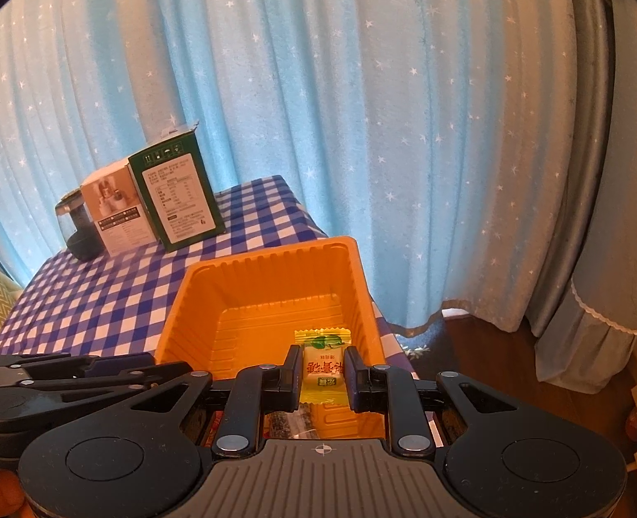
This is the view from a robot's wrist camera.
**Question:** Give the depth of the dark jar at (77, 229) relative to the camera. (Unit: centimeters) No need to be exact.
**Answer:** It's roughly 59 centimeters from the lens.

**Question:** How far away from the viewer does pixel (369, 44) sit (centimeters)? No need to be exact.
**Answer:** 61 centimeters, roughly.

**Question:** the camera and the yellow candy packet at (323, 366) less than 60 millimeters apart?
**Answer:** no

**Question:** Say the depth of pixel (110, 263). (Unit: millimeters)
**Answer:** Close to 567 millimeters.

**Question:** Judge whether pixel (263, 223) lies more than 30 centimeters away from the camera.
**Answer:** yes

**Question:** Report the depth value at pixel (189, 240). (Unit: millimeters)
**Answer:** Close to 546 millimeters.

